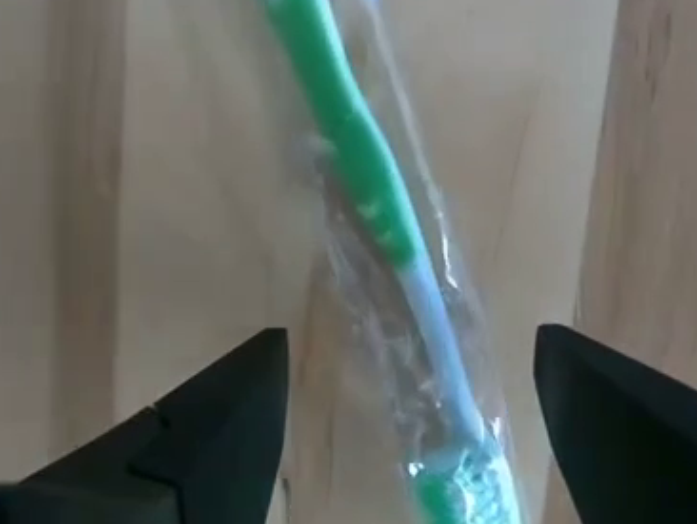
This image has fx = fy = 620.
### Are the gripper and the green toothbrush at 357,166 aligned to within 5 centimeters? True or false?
True.

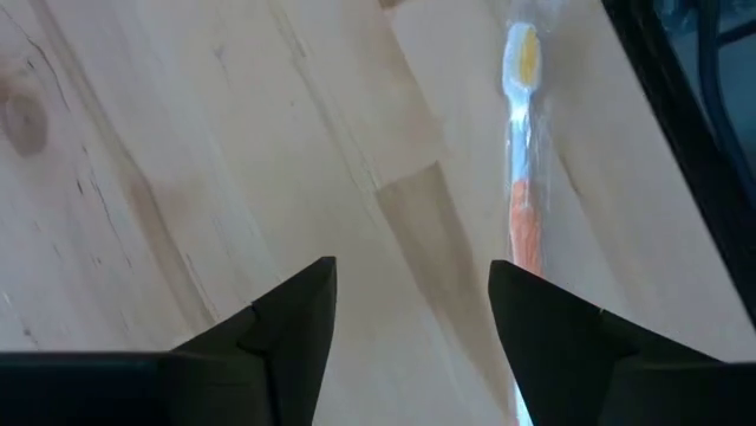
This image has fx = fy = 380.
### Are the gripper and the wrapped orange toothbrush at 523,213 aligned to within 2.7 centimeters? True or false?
False.

